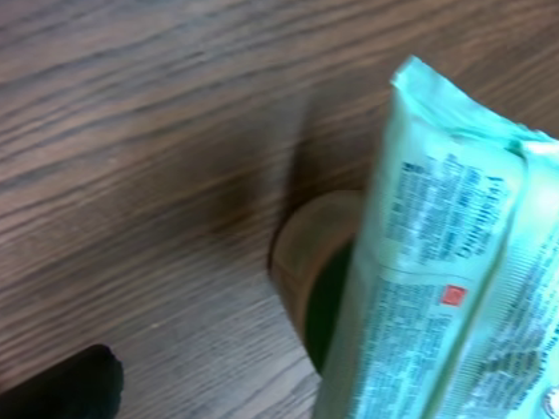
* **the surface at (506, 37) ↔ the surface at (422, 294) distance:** 16.6 cm.
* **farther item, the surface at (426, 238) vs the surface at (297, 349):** The surface at (297, 349).
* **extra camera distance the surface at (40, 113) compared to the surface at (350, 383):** 7.1 cm.
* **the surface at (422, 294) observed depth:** 9.4 cm.
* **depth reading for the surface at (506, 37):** 19.8 cm.
